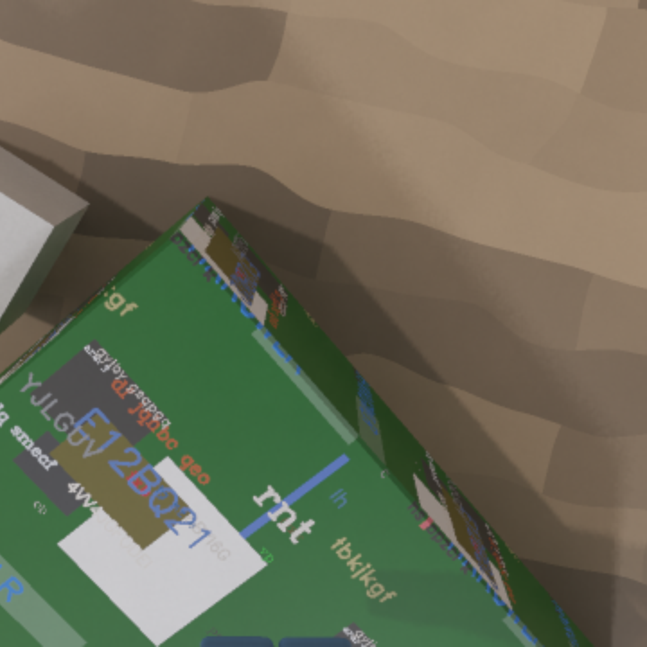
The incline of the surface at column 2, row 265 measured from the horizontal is 0°.
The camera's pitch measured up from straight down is 15°.
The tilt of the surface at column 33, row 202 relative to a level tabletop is 89°.
